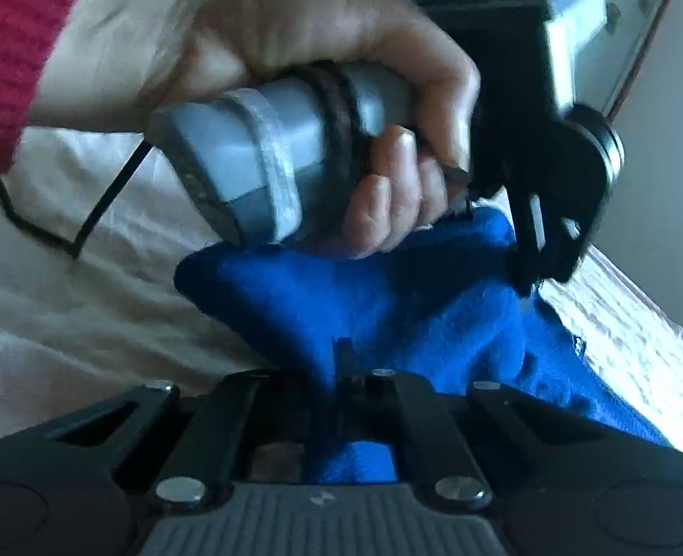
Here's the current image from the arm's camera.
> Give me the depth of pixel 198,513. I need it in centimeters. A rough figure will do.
about 5 cm
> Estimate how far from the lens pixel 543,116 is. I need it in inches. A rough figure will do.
about 6 in
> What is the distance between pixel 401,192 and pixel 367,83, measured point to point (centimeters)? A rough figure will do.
about 3 cm
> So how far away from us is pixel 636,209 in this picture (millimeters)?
about 1338 mm
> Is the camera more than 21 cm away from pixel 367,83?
no
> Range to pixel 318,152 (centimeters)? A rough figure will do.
about 12 cm
